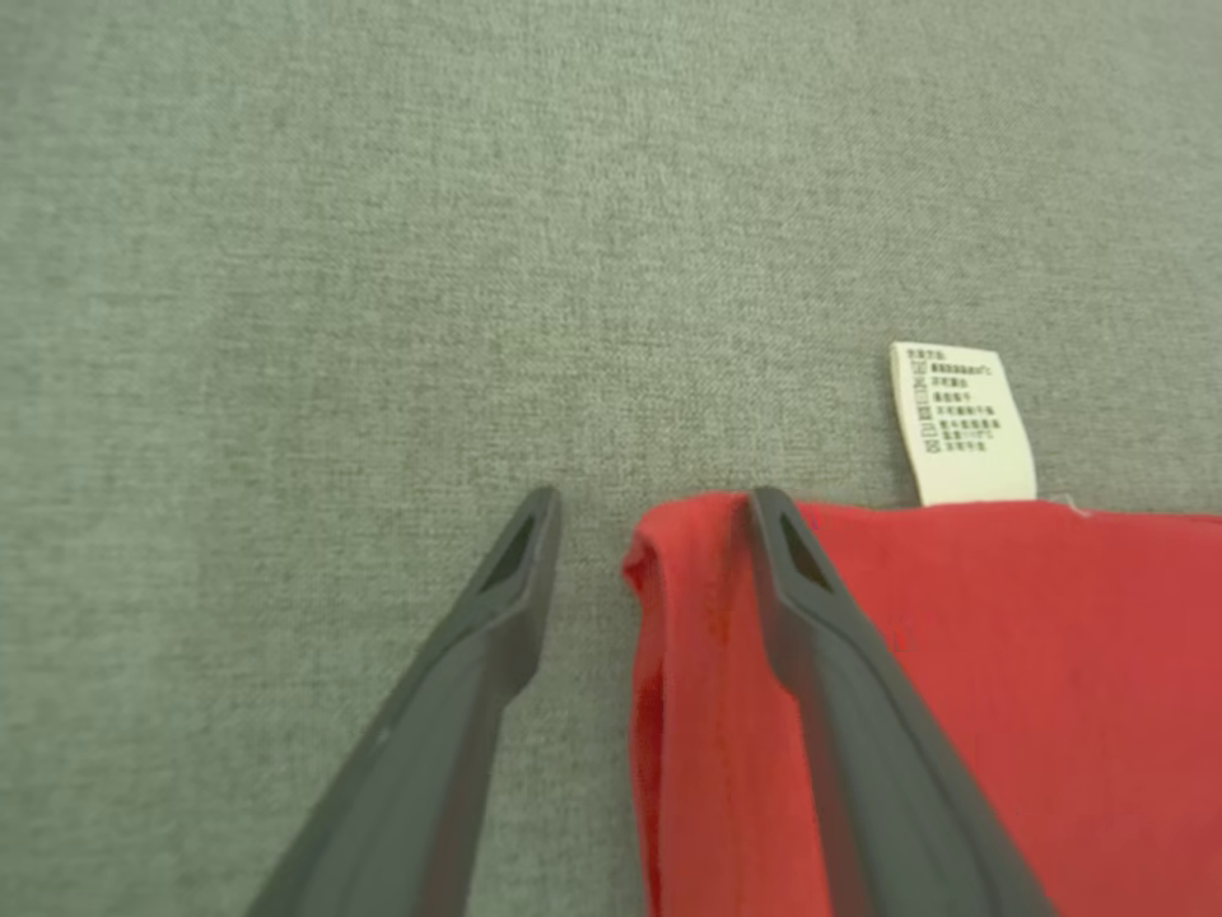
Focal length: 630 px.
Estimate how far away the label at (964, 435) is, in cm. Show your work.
Physical size ≈ 2.9 cm
Edges: (949, 345), (975, 501)
Size in pixels = √((975 − 949)² + (501 − 345)²) = 158 px
Distance = focal length × physical size / size in pixels = 630 × 2.9 / 158 = 11.6 cm
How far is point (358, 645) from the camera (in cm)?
8.9
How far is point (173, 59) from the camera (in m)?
0.102
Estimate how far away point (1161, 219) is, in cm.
13.9
